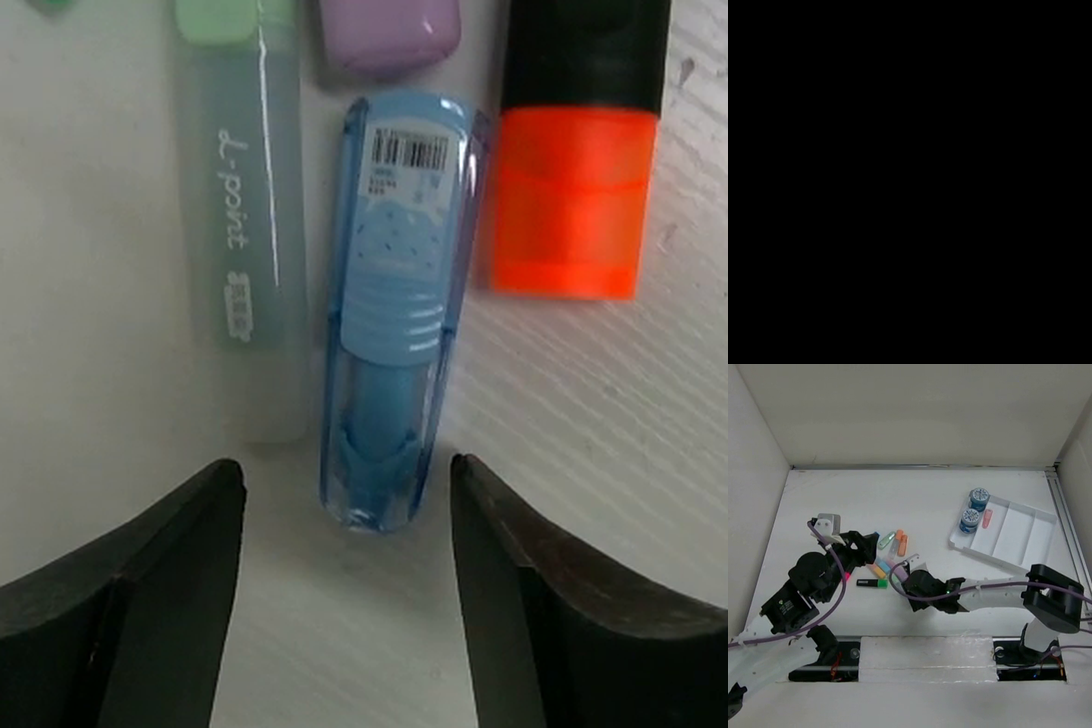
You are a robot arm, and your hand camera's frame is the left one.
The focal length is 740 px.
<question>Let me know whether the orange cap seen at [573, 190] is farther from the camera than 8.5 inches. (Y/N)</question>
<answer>N</answer>
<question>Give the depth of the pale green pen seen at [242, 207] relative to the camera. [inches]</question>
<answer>roughly 5.4 inches</answer>
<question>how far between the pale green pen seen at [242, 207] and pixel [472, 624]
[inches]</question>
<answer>roughly 3.3 inches</answer>
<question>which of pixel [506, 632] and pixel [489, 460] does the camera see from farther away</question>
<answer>pixel [489, 460]</answer>
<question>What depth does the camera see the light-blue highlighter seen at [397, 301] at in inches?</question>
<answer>roughly 5.2 inches</answer>
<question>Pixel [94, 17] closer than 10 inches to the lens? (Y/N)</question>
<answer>Y</answer>
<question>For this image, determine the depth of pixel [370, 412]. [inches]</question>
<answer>roughly 5.5 inches</answer>
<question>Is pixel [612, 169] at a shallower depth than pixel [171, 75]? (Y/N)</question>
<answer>Y</answer>
